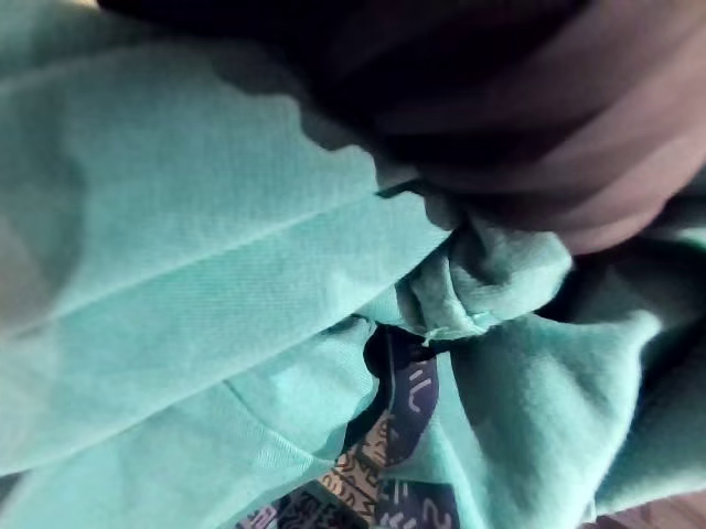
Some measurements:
- Does the spot at pixel (149, 147) appear deeper in the image than the spot at pixel (270, 410)? Answer in JSON.
- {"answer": false}
- What distance is the spot at pixel (327, 114) from the camera at in m? Answer in JSON.
- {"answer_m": 0.063}
- Estimate depth: the spot at pixel (663, 173). Use m. Answer in JSON.
- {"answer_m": 0.062}
- Compute the depth of the spot at pixel (132, 353) in camera coordinates. Use m. Answer in JSON.
- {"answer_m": 0.060}
- I need to know if the spot at pixel (157, 108) is closer than 0.13 metres to the camera. Answer in JSON.
- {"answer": true}
- How far does the spot at pixel (65, 471) lie from the point of view of this shot in m? Answer in JSON.
- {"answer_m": 0.074}
